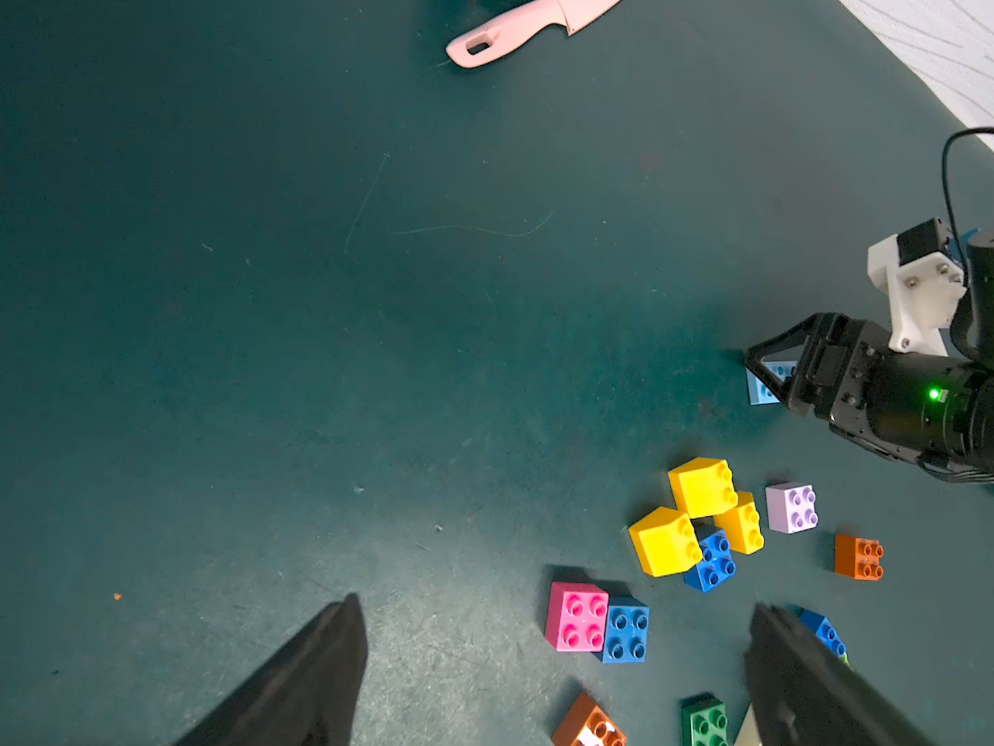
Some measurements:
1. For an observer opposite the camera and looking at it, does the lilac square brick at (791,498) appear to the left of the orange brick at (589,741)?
Yes
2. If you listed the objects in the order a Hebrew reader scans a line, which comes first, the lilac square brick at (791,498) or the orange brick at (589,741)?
The lilac square brick
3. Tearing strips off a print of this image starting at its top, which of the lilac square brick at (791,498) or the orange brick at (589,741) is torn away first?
The lilac square brick
